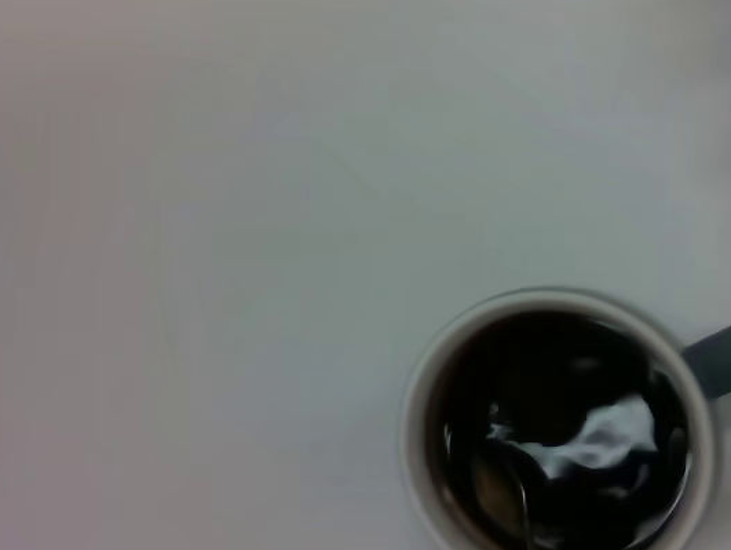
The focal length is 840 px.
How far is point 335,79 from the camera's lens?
34.1cm

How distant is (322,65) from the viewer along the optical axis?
0.344 metres

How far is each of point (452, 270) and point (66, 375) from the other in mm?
172

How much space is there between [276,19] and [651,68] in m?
0.153

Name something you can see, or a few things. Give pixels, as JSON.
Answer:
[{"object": "liquid", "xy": [540, 383]}]

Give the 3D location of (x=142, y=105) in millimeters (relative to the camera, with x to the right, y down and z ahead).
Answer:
(-97, -74, 368)

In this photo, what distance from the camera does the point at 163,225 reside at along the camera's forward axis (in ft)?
1.171

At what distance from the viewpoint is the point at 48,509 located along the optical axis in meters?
0.356

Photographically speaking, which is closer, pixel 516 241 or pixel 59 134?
pixel 516 241

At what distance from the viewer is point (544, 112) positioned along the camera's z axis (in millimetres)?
313

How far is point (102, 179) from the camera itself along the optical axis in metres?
0.369

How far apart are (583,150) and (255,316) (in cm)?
14.2

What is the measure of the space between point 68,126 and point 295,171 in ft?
0.370

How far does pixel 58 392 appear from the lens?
0.362 meters

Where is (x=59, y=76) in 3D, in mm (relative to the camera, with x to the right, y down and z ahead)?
(-138, -90, 383)

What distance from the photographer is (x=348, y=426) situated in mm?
321

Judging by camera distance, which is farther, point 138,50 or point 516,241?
point 138,50
